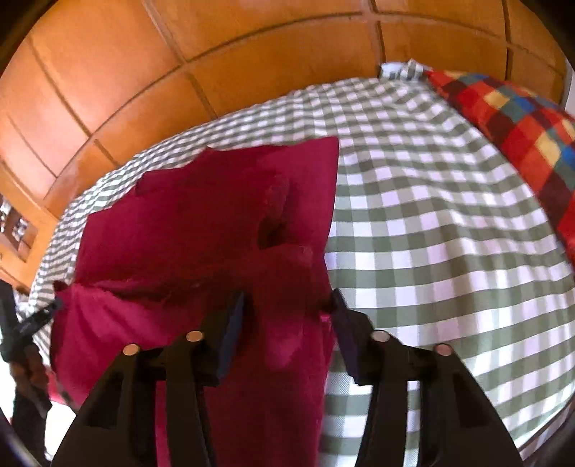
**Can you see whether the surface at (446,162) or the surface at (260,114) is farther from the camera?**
The surface at (260,114)

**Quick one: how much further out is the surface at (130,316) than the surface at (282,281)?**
0.020 m

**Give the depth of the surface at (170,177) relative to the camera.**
0.261 m

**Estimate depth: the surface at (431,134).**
0.202 m

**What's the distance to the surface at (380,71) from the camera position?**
0.328 m

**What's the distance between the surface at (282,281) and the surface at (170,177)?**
0.229 m

